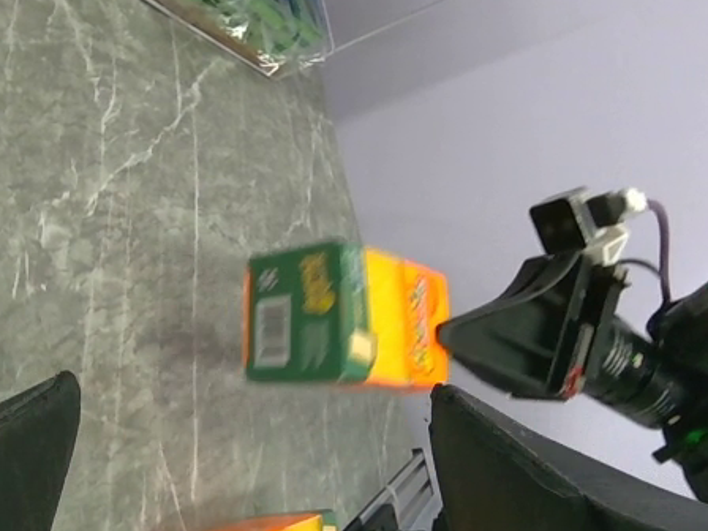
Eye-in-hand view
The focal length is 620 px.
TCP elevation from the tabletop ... 0.19 m
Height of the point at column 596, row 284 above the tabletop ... 0.27 m
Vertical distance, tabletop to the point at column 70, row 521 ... 0.00 m
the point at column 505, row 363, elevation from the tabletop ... 0.21 m
